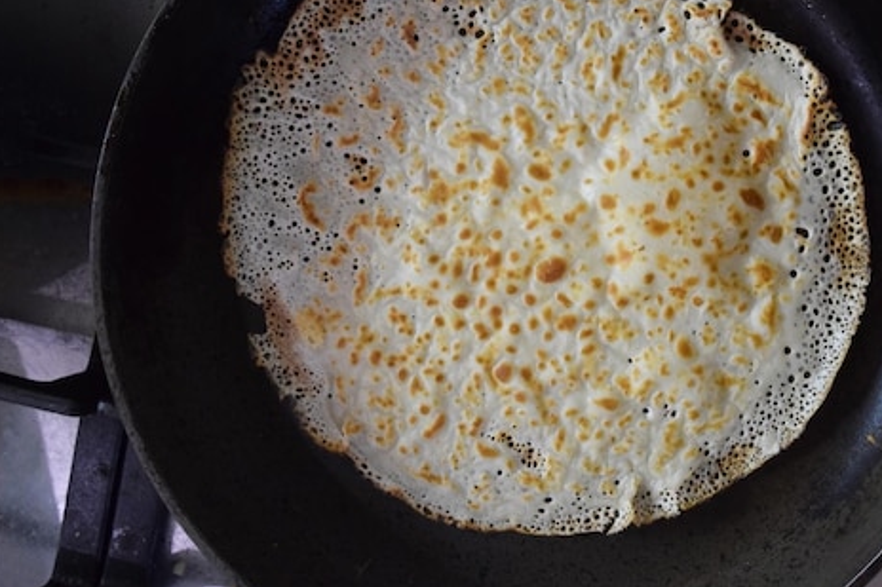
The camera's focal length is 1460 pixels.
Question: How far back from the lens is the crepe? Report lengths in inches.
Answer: 17.6 inches

